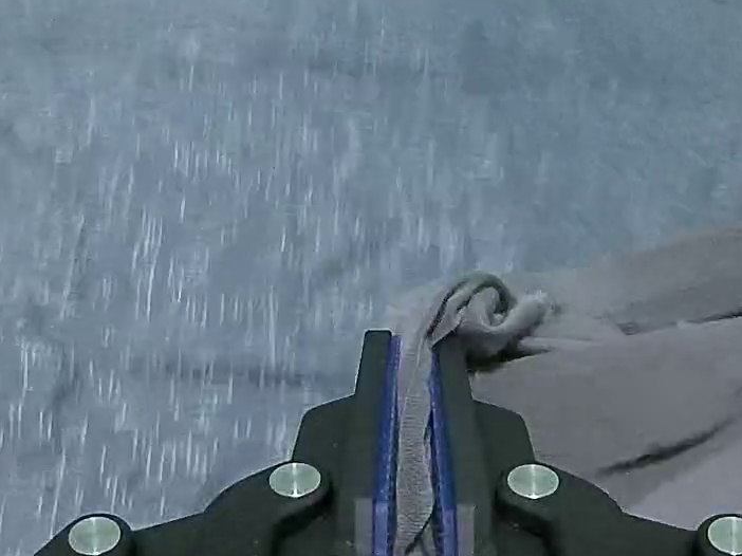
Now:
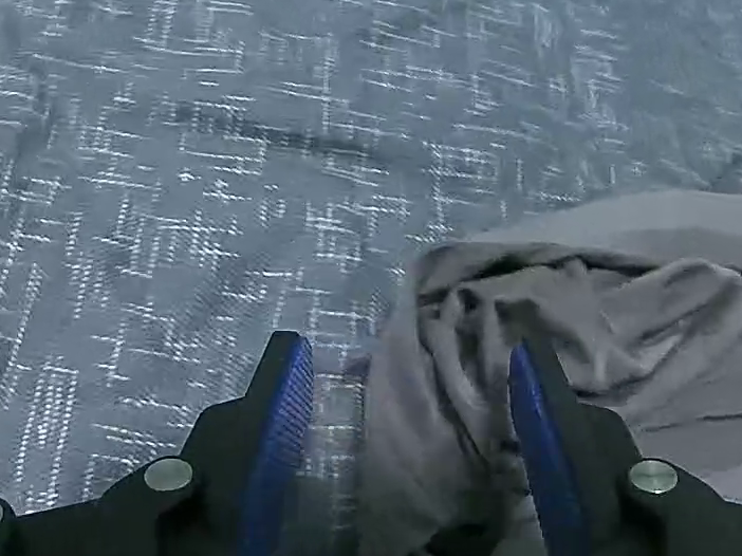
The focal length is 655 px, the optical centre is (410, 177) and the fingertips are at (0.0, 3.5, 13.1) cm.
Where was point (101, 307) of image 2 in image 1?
[128, 507]
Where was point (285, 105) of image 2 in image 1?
[243, 351]
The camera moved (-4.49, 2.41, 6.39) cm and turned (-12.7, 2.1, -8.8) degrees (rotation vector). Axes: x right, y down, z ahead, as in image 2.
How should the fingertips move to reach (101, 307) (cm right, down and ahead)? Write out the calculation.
Same point in image 1: (128, 507)
Lens distortion: too large to triangulate
Depth by eye ≈ 14.8 cm
Right of the camera ≈ -7.7 cm
Down from the camera ≈ 3.2 cm
Offset = (right, down, depth) - fingertips = (-7.7, 3.2, 14.8) - (0.0, 3.5, 13.1) = (-7.7, -0.3, 1.7) cm
Would the fingertips close on that exact spot? no
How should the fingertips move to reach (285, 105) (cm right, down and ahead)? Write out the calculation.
Same point in image 1: (243, 351)
Lens distortion: too large to triangulate
Depth by eye ≈ 19.2 cm
Right of the camera = (x - centre x) * depth / focal length = (285 - 410) * 19.2 / 655 = -3.7 cm
Down from the camera = (y - centre y) * depth / focal length = (105 - 177) * 19.2 / 655 = -2.1 cm
Offset = (right, down, depth) - fingertips = (-3.7, -2.1, 19.2) - (0.0, 3.5, 13.1) = (-3.7, -5.6, 6.1) cm
Would the fingertips close on that exact spot? no
